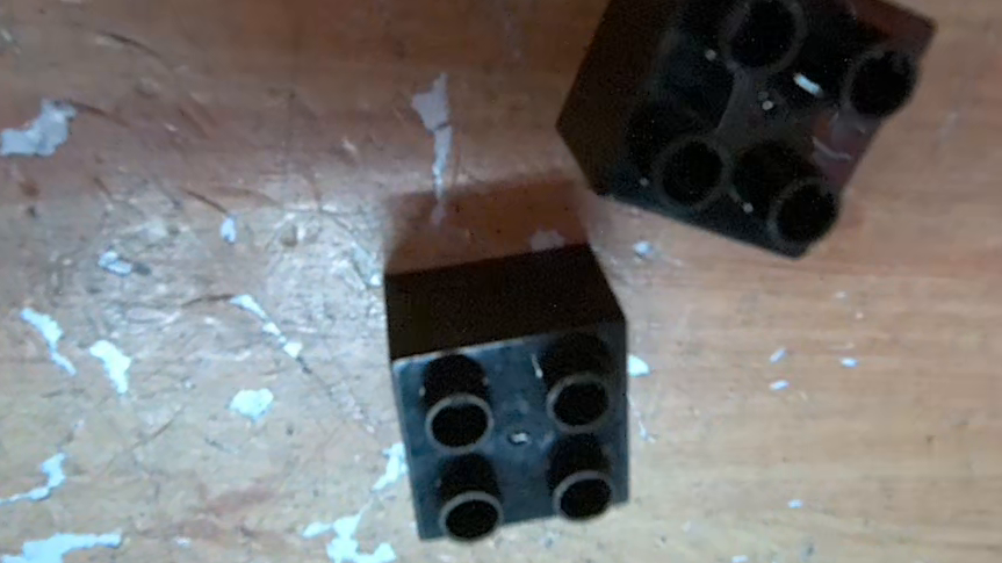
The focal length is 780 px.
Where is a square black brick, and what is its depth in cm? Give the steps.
Location: (511, 353)
Edges: (397, 412), (626, 376)
Apparent span = sqrt((626 - 397)^2 + (412 - 376)^2) = 232 px
Real span ≈ 3.1 cm
Depth = focal length * real span / apparent span = 780 * 3.1 / 232 = 10.4 cm
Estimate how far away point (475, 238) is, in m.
0.12
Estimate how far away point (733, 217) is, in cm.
9.8
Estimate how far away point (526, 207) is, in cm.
11.5
